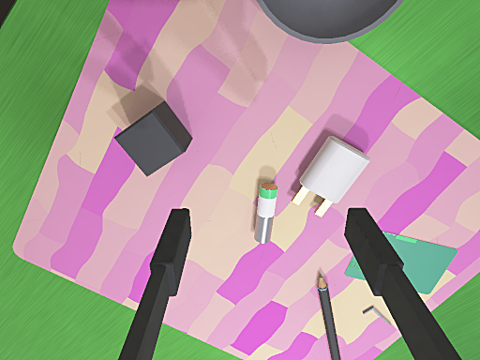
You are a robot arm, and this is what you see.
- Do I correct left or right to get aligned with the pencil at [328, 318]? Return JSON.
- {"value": "right"}
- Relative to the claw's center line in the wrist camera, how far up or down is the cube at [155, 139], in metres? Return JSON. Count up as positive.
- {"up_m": 0.010}
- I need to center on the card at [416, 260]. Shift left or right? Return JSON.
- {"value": "right"}
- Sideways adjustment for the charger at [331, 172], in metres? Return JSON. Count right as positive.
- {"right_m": 0.055}
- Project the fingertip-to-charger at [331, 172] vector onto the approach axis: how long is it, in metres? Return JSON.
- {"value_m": 0.100}
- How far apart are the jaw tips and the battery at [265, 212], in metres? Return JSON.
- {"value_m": 0.117}
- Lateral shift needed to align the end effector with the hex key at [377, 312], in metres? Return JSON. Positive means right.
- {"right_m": 0.120}
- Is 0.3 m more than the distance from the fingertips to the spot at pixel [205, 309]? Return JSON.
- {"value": true}
